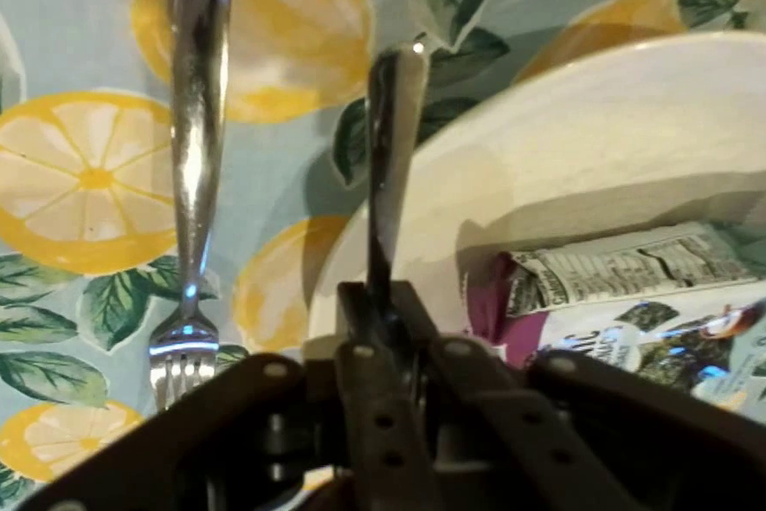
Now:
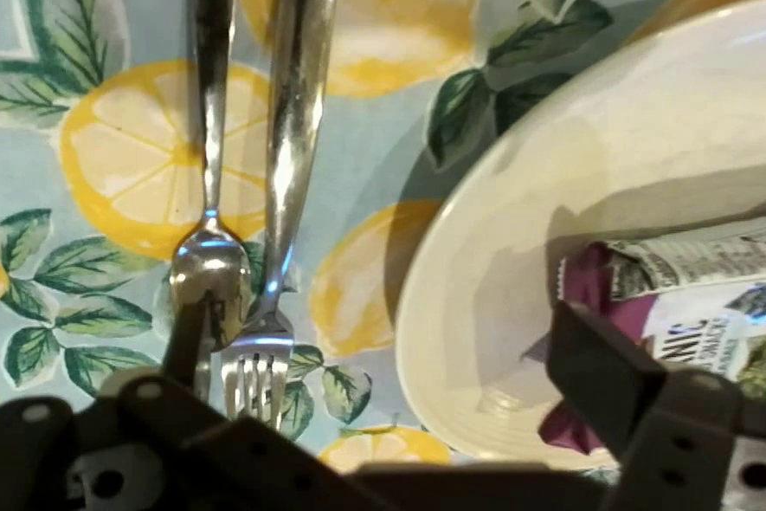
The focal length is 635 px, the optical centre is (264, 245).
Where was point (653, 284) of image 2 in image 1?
[545, 302]
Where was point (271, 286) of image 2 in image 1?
[188, 294]
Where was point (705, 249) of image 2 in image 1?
[600, 263]
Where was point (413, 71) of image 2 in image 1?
[314, 98]
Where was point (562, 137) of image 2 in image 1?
[462, 160]
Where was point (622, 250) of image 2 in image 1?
[523, 264]
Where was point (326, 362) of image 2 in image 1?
hidden
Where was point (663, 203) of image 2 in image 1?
[567, 214]
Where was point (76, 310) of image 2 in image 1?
[1, 320]
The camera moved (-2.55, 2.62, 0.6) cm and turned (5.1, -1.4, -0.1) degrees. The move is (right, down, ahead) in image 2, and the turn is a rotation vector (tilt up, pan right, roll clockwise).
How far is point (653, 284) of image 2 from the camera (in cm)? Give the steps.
Same point in image 1: (545, 302)
Lens distortion: small
Corrected for the turn = (545, 302) rotated by (-5.1, 1.4, 0.1) degrees = (567, 361)
Shift in x = 567 - 653 = -86 px
Pixels from centre = 567 - 264 = 303 px
Depth = (focal length × move right - pixels from centre × move ahead) / shift = (635 × (-2.55) - 303 × 0.6) / (-86) = (-1619.25 - 181.8) / (-86) = -1801.05 / (-86) = 20.9 cm
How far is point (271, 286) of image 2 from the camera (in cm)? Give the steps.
Same point in image 1: (188, 294)
Lens distortion: small
Corrected for the turn = (188, 294) rotated by (-5.1, 1.4, 0.1) degrees = (203, 351)
Shift in x = 203 - 271 = -68 px
Pixels from centre = 203 - 264 = -61 px
Depth = (focal length × move right - pixels from centre × move ahead) / shift = (635 × (-2.55) - (-61) × 0.6) / (-68) = (-1619.25 - (-36.6)) / (-68) = -1582.65 / (-68) = 23.3 cm
